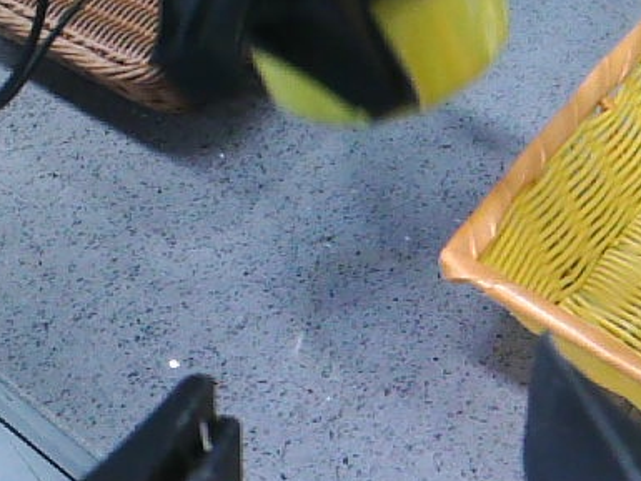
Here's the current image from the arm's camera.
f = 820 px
Please tell me the depth of the spot at pixel (x=263, y=400) as seen from the camera.
Answer:
The spot at pixel (x=263, y=400) has a depth from the camera of 36.3 cm.
Please report the distance between the lens and the spot at pixel (x=368, y=368).
Answer:
Seen from the camera, the spot at pixel (x=368, y=368) lies at a depth of 37.1 cm.
The spot at pixel (x=571, y=375) vs the spot at pixel (x=267, y=222): is the first one nearer the camera? (Y/N)
Answer:
Y
Say how far the spot at pixel (x=498, y=80) is from the spot at pixel (x=263, y=400).
Answer:
A string stretched from the spot at pixel (x=498, y=80) to the spot at pixel (x=263, y=400) would measure 25.2 cm.
